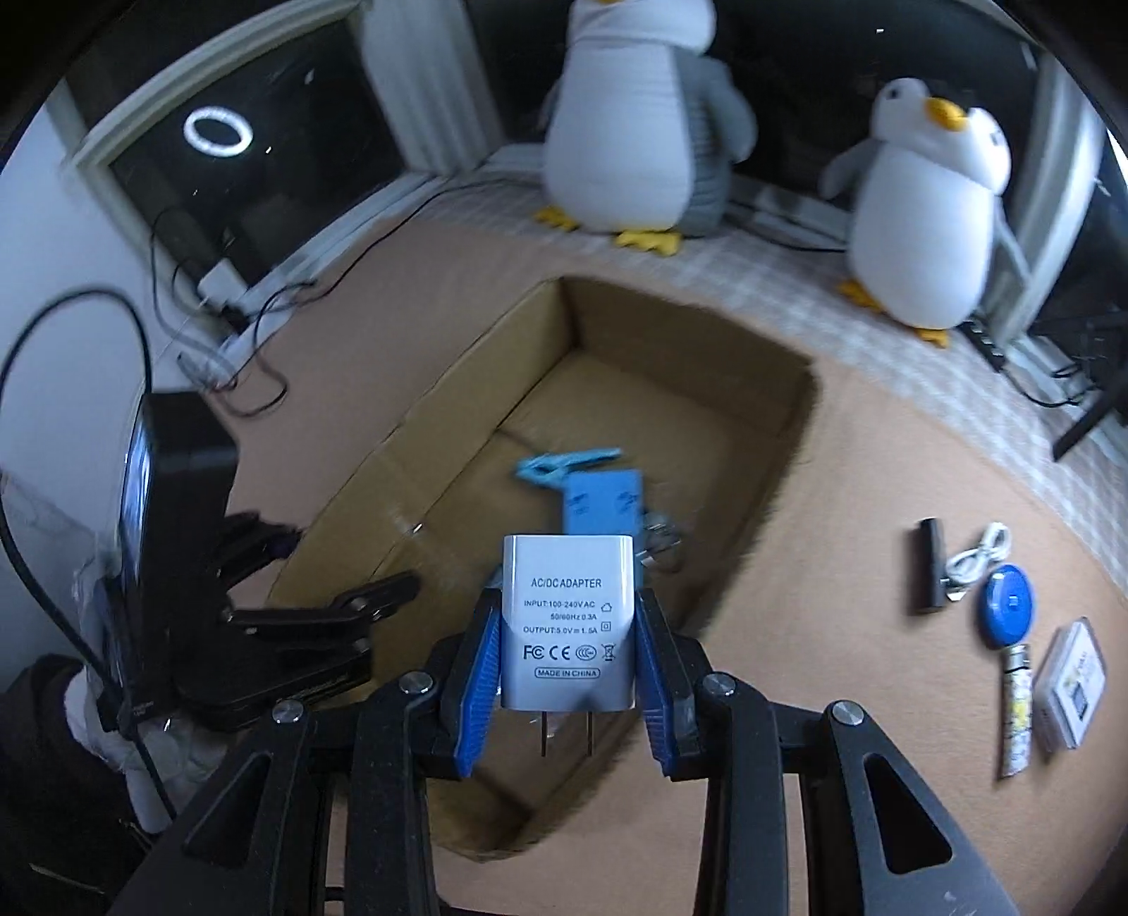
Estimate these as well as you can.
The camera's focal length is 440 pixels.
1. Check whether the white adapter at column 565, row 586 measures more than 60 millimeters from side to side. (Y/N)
N
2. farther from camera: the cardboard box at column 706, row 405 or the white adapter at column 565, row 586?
The cardboard box
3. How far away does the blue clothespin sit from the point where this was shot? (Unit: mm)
243 millimeters
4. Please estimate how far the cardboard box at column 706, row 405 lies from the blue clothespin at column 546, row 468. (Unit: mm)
104 millimeters
